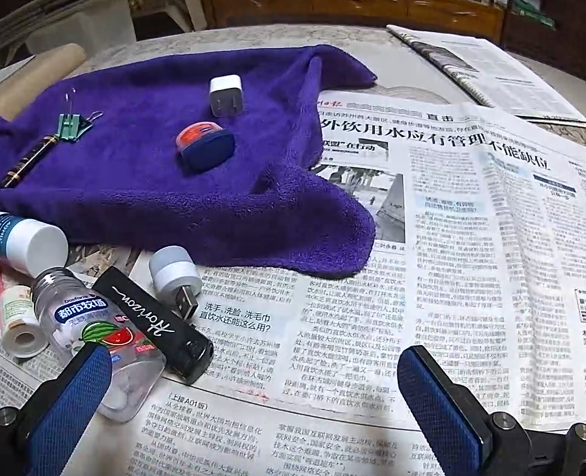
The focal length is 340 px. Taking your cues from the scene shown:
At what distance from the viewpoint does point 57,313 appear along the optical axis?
11.8 centimetres

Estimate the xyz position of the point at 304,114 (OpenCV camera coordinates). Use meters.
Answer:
(0.008, -0.078, 0.205)

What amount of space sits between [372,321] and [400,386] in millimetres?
46

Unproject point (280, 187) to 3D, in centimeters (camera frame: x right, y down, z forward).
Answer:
(-0.6, -2.3, 15.2)

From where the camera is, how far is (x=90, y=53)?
3.828 ft

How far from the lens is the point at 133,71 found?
0.306 meters

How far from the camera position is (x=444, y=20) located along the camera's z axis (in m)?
1.520

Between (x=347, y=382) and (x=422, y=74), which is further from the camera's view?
(x=422, y=74)

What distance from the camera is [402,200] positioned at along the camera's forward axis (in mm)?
201

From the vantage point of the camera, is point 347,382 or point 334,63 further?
point 334,63

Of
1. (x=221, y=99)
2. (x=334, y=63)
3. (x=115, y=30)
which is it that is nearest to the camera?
(x=221, y=99)

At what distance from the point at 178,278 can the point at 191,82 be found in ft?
0.796

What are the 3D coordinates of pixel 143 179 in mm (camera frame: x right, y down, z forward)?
(-105, -42, 219)

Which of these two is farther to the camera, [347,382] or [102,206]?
[102,206]

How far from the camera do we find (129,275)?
0.173 meters

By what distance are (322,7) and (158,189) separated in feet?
6.383

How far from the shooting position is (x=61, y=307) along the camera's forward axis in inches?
4.79

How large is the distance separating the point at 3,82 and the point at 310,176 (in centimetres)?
62.7

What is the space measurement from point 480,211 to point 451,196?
22 millimetres

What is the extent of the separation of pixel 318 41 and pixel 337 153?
0.264 metres

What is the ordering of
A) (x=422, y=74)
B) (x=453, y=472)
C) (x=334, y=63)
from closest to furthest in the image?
1. (x=453, y=472)
2. (x=334, y=63)
3. (x=422, y=74)

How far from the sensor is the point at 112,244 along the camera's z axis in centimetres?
18.6

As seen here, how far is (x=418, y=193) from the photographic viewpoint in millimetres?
204
